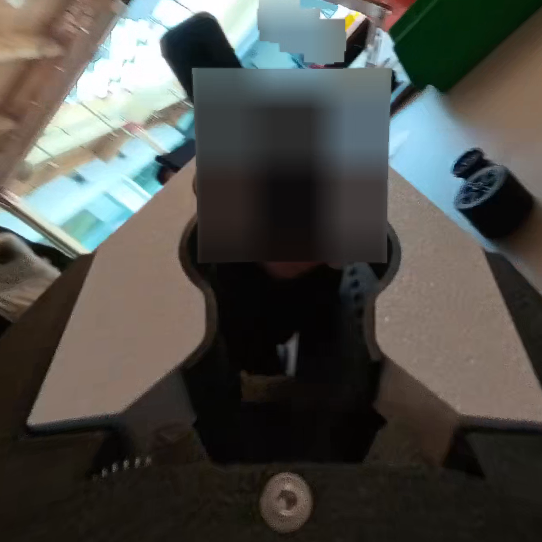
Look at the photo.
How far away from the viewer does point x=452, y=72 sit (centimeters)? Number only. 53.8
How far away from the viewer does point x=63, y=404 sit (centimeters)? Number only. 7.0
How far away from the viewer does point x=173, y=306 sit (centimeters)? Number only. 8.3
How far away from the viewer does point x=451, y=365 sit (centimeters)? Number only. 7.1
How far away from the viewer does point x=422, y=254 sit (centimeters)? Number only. 9.1
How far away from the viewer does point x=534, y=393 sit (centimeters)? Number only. 6.6
